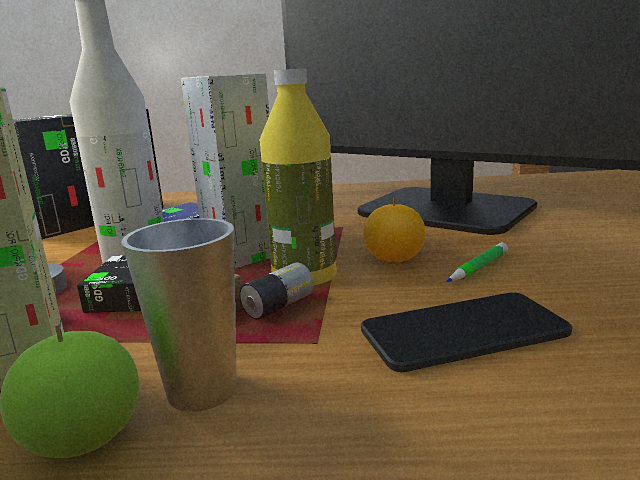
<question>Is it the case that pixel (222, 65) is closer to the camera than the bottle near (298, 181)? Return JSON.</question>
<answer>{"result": false}</answer>
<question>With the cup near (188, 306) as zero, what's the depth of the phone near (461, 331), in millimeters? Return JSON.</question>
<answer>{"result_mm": 91}</answer>
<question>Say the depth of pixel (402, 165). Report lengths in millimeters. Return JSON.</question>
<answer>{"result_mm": 3860}</answer>
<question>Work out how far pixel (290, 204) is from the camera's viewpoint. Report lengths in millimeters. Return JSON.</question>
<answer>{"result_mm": 475}</answer>
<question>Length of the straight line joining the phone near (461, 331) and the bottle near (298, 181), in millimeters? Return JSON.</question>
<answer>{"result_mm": 196}</answer>
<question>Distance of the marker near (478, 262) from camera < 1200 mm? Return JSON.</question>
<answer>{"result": true}</answer>
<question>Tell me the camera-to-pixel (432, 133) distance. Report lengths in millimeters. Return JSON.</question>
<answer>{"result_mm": 712}</answer>
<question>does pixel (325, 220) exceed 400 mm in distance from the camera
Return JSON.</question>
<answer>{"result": true}</answer>
